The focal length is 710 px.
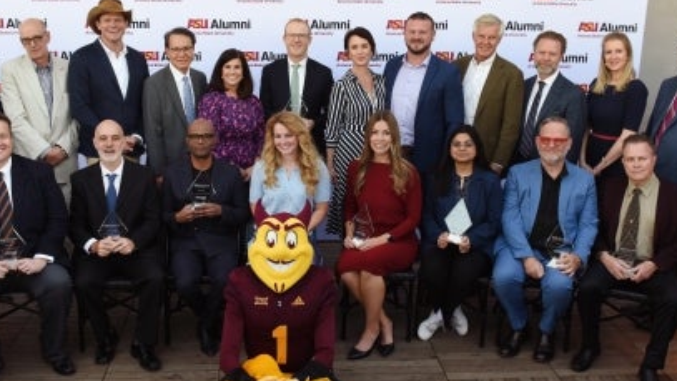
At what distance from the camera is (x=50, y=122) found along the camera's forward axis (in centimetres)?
449

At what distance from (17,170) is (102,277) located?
2.46ft

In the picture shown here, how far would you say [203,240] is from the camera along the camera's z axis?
4143 mm

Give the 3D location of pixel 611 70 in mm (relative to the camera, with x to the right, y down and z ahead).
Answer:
(1681, -739, 4512)

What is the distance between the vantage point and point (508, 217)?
421cm

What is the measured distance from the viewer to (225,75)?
4463 mm

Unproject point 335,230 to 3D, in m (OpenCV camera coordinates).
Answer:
(-0.02, 0.27, 4.71)

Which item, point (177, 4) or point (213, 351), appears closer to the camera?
point (213, 351)

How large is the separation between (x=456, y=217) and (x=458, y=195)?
13 centimetres

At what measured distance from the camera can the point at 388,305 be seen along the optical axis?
15.8 ft

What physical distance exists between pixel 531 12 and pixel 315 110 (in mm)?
2373

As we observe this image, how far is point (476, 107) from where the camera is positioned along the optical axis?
15.5 feet

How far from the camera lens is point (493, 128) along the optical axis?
4733 mm

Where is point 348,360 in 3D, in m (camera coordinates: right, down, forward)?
(0.06, 0.97, 4.06)

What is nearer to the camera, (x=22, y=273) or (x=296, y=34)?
(x=22, y=273)

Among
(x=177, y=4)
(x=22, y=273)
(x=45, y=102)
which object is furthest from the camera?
(x=177, y=4)

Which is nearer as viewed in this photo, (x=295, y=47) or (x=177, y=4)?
(x=295, y=47)

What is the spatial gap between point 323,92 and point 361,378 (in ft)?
6.52

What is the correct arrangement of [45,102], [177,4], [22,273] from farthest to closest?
[177,4]
[45,102]
[22,273]

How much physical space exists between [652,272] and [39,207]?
3.40m

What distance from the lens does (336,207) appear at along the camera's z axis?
4711mm

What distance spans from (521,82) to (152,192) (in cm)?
243

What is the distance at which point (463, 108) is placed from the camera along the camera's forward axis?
4646 millimetres
